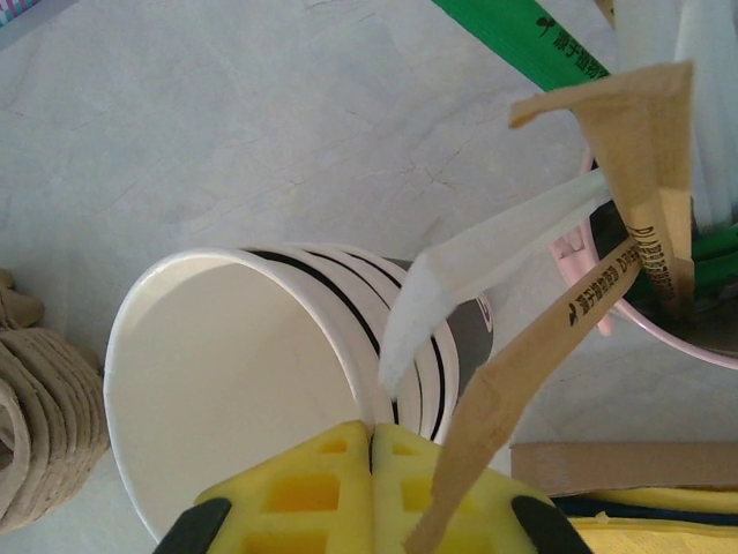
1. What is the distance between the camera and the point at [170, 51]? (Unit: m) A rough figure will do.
0.31 metres or so.
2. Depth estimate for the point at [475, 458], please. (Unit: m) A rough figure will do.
It's about 0.06 metres away.
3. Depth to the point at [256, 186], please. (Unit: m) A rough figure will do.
Approximately 0.29 metres.
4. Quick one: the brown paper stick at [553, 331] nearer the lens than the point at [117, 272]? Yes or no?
yes
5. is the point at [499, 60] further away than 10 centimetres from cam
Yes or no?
yes
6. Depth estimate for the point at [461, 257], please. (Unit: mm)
It's 74 millimetres away.
